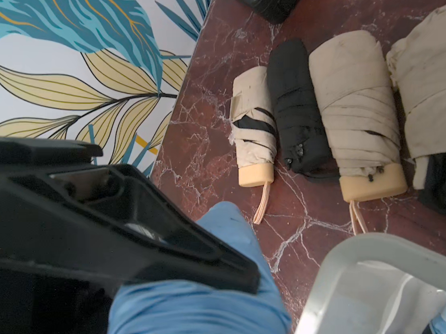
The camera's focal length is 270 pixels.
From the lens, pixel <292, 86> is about 33.0 centimetres away.
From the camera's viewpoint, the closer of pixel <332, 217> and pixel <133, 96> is pixel <332, 217>.
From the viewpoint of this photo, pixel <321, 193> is 32.6 centimetres away.
